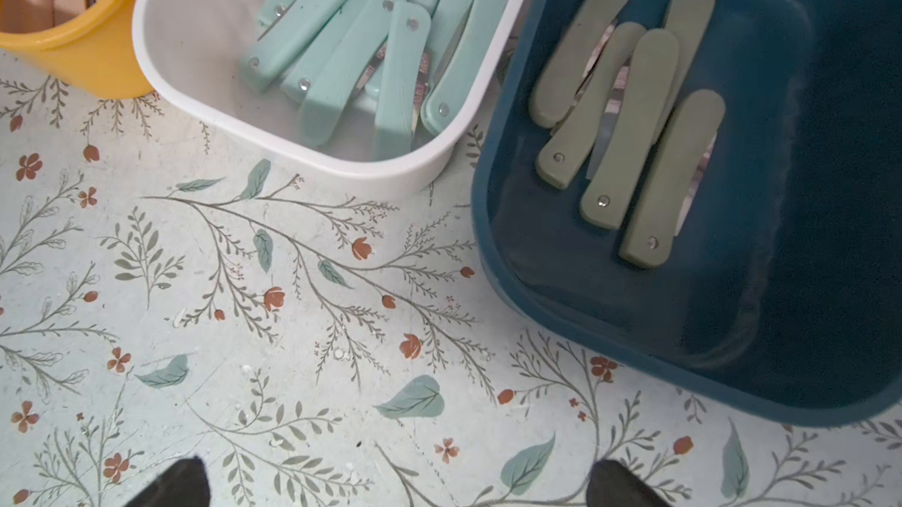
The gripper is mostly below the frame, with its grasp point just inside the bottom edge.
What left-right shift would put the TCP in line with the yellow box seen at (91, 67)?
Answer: Just about 16.4 cm to the left.
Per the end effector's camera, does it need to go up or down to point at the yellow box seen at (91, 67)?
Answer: Up, toward the yellow box seen at (91, 67).
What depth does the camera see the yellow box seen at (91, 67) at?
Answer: That's 21.1 cm.
